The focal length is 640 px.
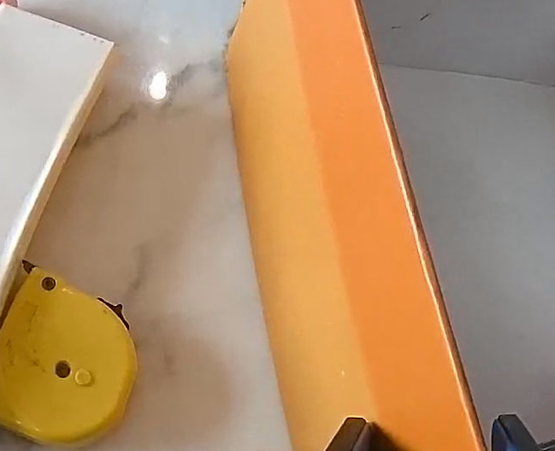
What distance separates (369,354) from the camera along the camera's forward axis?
15.8cm

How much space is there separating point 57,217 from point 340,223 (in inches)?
4.80

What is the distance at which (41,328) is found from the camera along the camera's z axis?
0.651ft

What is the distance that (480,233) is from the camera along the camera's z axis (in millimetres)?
295

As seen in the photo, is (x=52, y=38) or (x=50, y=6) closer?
(x=52, y=38)

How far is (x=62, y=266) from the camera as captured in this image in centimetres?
23.1

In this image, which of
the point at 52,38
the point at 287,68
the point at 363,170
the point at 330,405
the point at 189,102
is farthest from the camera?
the point at 189,102

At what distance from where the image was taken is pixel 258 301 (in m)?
0.25

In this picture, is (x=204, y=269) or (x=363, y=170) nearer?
(x=363, y=170)

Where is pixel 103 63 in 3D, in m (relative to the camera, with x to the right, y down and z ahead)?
(-0.070, -0.063, 0.239)

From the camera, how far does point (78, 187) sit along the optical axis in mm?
246

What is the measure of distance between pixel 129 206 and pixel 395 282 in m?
0.14

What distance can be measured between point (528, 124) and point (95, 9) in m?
0.24

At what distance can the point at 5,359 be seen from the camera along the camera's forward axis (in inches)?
7.49

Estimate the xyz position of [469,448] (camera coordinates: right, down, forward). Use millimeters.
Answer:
(37, 44, 116)

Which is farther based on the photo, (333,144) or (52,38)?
(52,38)

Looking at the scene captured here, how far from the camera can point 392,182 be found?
145 mm

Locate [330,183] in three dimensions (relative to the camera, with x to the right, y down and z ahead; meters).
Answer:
(0.015, -0.012, 0.178)

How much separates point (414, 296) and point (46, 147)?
145mm

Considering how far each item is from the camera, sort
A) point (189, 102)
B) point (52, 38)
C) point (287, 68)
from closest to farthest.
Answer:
point (287, 68) → point (52, 38) → point (189, 102)

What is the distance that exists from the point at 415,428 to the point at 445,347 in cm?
2.3

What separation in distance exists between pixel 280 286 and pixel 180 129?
0.09 metres

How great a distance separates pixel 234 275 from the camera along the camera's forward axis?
0.25 meters
